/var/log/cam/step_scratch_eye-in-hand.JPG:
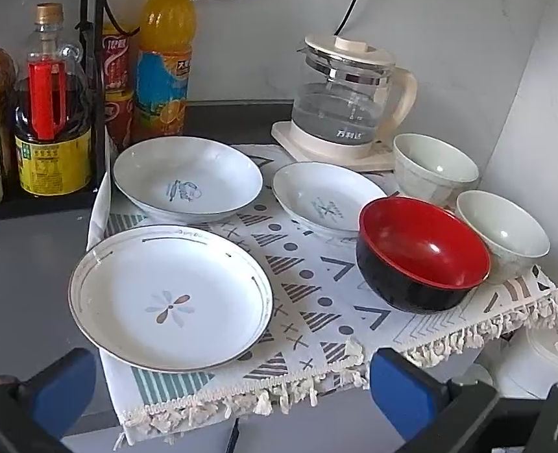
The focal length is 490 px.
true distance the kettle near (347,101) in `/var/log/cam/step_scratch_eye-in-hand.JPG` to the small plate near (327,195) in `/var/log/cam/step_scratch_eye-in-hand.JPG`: 0.150 m
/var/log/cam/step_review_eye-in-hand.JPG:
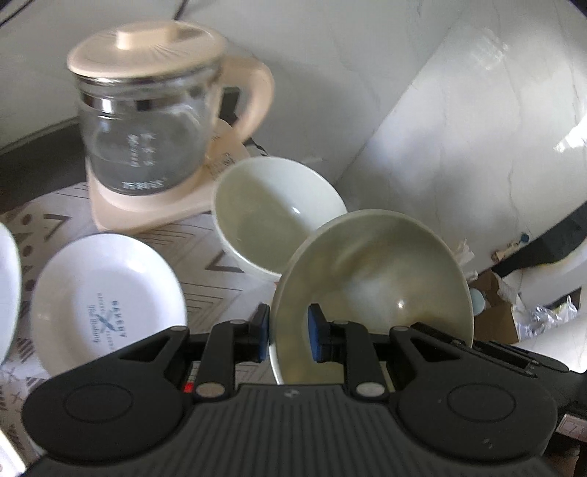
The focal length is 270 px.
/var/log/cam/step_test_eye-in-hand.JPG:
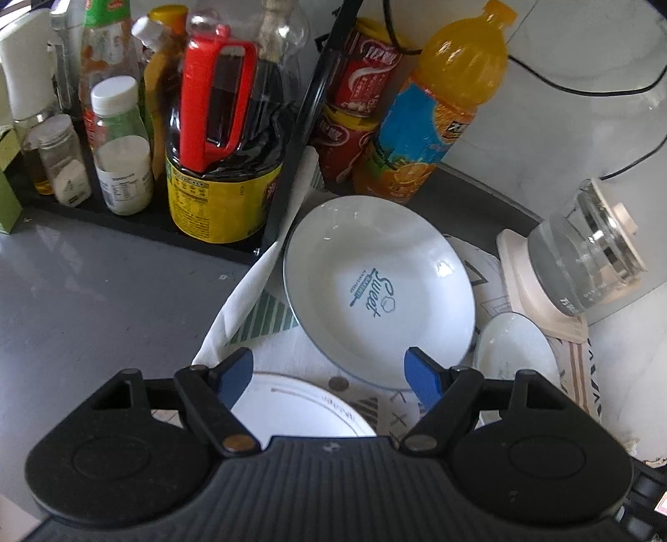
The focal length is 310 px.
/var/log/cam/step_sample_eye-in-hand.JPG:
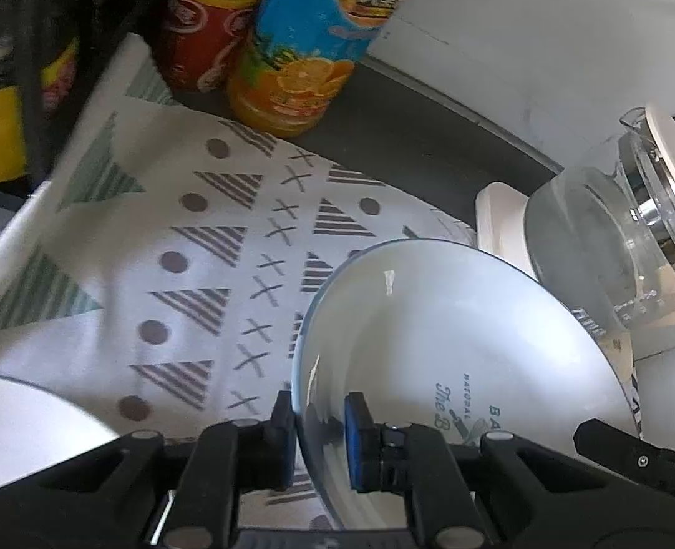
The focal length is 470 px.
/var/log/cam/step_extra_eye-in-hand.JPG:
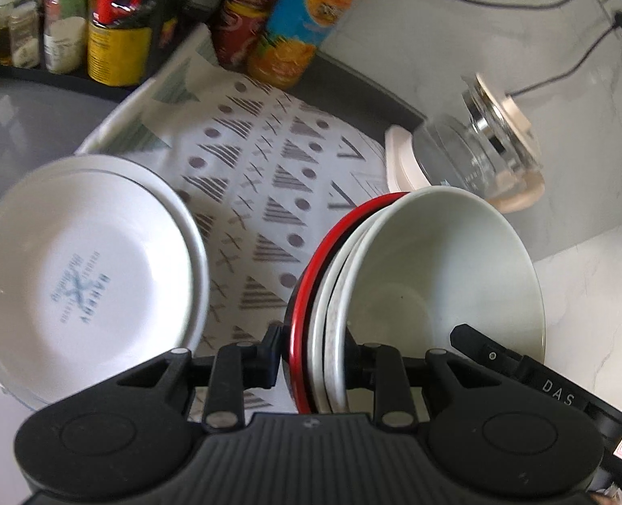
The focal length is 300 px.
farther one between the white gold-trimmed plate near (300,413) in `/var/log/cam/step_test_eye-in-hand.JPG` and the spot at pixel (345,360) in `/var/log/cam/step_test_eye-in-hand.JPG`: the spot at pixel (345,360) in `/var/log/cam/step_test_eye-in-hand.JPG`
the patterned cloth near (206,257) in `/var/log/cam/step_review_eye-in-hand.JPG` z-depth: 0.302 m
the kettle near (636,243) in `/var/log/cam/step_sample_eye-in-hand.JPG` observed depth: 0.270 m
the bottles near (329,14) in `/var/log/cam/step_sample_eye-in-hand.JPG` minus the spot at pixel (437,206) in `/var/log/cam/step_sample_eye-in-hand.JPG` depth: -0.147 m
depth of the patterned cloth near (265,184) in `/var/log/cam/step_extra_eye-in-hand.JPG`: 0.312 m
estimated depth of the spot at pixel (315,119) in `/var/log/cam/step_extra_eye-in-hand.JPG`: 0.383 m
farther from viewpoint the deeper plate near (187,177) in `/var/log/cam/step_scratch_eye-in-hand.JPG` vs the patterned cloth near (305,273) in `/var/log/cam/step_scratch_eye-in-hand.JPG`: the deeper plate
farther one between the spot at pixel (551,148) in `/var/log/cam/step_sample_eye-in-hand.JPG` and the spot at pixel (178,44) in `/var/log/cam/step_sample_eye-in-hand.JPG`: the spot at pixel (551,148) in `/var/log/cam/step_sample_eye-in-hand.JPG`
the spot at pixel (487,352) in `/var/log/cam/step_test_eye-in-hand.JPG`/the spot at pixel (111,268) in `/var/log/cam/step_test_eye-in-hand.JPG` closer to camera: the spot at pixel (111,268) in `/var/log/cam/step_test_eye-in-hand.JPG`
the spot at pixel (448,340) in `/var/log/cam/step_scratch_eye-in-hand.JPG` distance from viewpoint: 0.553 m
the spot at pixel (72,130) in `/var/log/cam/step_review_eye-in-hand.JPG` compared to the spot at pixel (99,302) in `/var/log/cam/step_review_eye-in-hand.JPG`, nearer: the spot at pixel (99,302) in `/var/log/cam/step_review_eye-in-hand.JPG`
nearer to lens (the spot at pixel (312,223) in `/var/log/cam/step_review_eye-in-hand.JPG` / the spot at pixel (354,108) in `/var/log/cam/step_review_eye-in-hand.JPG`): the spot at pixel (312,223) in `/var/log/cam/step_review_eye-in-hand.JPG`
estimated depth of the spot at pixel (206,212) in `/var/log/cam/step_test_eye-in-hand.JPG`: 0.221 m
